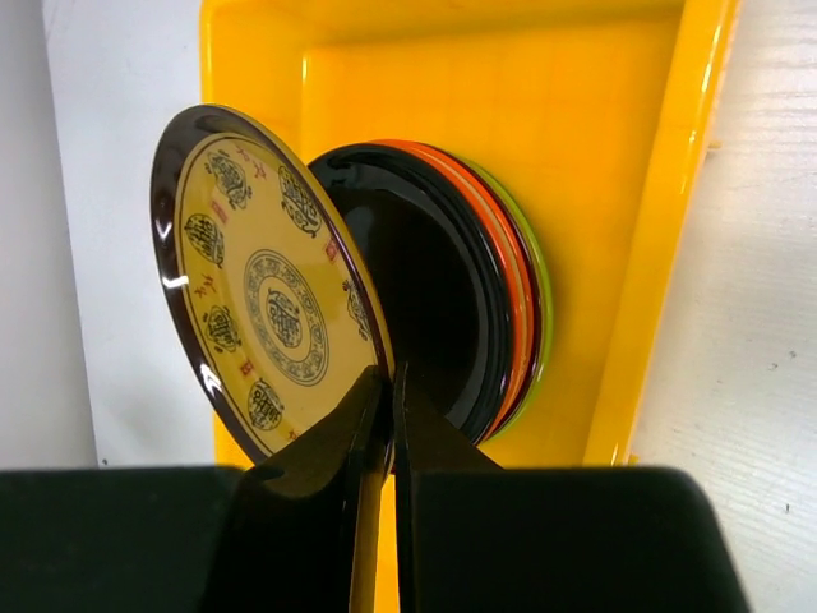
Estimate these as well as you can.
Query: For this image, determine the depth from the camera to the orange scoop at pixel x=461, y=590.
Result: I can't find the orange scoop in this picture.
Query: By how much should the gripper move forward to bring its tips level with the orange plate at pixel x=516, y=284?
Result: Close to 44 millimeters.
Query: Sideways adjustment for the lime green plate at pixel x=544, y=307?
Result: Around 57 millimeters to the right.
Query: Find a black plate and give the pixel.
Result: x=434, y=294
